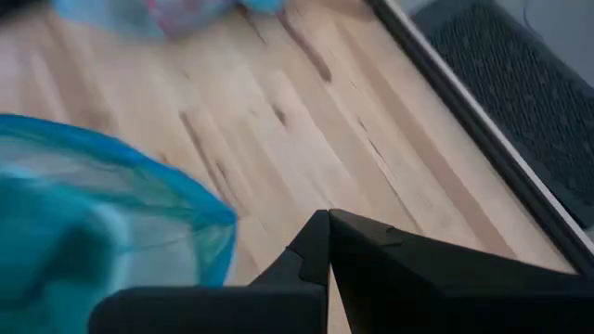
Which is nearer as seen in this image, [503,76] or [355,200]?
[355,200]

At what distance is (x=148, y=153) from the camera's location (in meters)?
0.458

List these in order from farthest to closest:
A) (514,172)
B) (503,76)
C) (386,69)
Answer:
(503,76), (386,69), (514,172)

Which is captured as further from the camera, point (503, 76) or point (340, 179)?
point (503, 76)

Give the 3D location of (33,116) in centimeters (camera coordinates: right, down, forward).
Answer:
(-42.9, -8.5, 48.3)

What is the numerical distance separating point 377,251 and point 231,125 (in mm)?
423

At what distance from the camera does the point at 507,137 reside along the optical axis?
0.639 m

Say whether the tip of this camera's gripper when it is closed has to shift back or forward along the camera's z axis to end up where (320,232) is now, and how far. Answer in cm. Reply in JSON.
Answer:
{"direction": "back", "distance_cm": 2.5}

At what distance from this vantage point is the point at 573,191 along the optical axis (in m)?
0.604

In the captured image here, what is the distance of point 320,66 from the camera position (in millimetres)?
481

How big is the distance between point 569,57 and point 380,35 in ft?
1.788

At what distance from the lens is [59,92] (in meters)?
0.492

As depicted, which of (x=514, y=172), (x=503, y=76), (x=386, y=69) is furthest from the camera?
(x=503, y=76)

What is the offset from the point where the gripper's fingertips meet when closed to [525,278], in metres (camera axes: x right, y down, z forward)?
(0.025, -0.001, -0.063)

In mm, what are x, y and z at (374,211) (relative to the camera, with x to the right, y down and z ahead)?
(107, 61, 421)

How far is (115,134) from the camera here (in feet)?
1.537

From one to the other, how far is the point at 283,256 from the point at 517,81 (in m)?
0.810

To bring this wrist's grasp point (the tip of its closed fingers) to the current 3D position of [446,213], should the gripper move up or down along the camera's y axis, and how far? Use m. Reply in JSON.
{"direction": "down", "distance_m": 0.045}

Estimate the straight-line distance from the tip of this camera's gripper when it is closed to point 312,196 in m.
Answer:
0.323

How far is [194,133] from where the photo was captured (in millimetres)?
463

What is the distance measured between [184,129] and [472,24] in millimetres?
704

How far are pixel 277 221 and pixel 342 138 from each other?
0.508ft

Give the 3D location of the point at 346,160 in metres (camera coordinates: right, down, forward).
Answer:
(0.071, -0.011, 0.442)

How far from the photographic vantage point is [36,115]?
483mm

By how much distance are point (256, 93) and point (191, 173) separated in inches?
6.30

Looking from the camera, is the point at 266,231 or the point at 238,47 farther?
the point at 238,47

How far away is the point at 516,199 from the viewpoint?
416mm
